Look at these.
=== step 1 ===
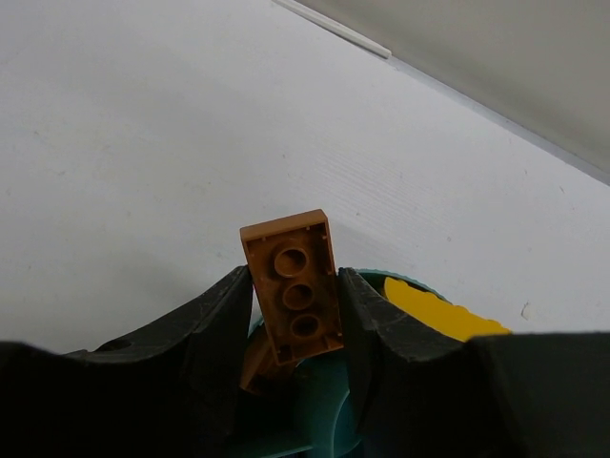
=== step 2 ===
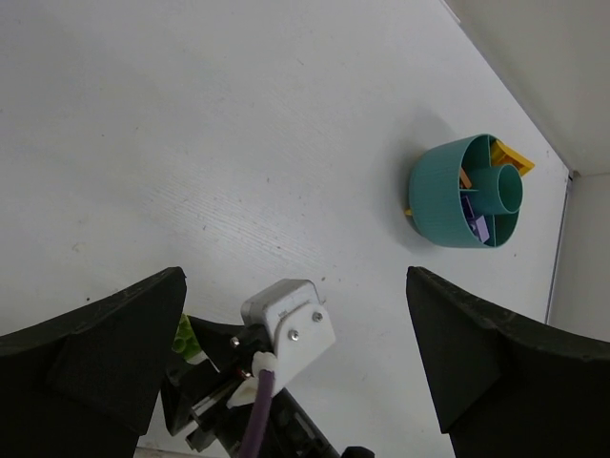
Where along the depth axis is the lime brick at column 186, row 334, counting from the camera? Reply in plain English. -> Roughly 32.2 cm from the viewpoint.
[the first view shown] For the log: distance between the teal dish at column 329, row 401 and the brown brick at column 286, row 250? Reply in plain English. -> Just about 6.3 cm.
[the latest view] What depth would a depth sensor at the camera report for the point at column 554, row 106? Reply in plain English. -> I'd estimate 75.5 cm.
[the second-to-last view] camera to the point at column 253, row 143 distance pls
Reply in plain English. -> About 29.7 cm.
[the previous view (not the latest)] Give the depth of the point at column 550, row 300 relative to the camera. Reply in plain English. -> I'd say 33.5 cm.
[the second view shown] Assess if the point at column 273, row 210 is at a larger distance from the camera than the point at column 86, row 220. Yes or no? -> yes
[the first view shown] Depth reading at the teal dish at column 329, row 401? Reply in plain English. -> 14.6 cm, roughly.
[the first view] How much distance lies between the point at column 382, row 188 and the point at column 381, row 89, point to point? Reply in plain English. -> 10.2 cm
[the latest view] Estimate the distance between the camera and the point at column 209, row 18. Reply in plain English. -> Its depth is about 36.9 cm.
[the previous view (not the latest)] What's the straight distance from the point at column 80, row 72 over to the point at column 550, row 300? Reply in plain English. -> Just about 43.3 cm.
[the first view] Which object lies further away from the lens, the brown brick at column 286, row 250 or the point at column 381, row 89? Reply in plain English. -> The point at column 381, row 89.
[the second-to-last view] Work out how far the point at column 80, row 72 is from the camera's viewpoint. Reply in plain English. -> The depth is 27.4 cm.
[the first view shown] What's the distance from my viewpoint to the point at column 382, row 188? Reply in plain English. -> Estimated at 31.8 cm.
